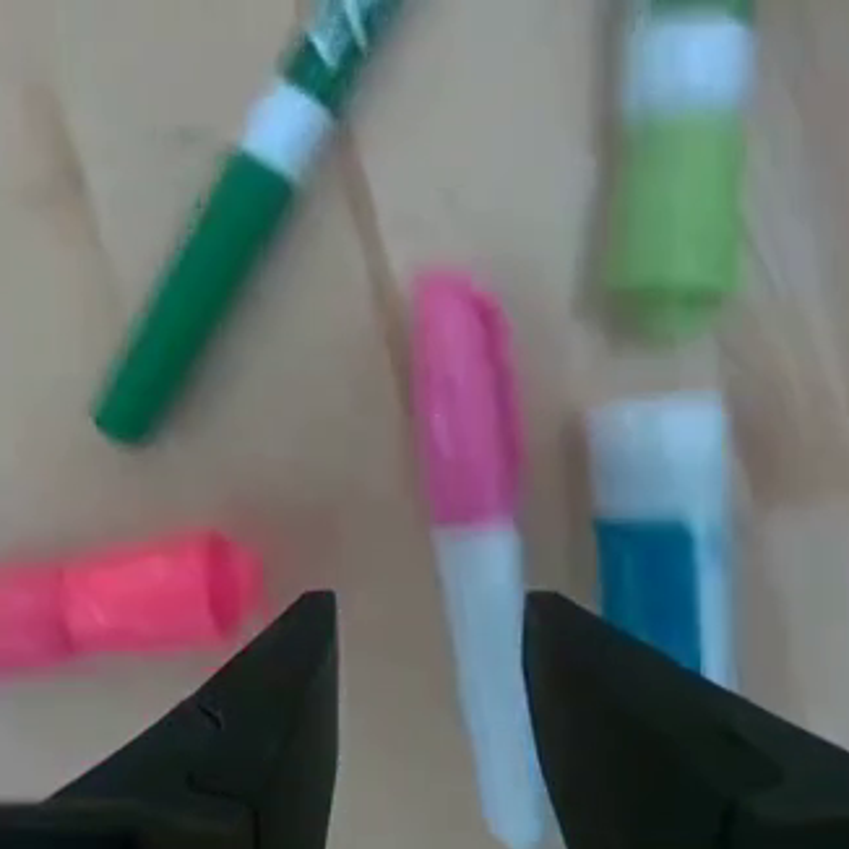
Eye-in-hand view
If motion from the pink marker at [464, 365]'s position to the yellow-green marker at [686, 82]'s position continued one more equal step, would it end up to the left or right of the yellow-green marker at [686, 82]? Right.
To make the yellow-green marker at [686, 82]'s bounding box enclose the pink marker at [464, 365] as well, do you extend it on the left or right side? Left.
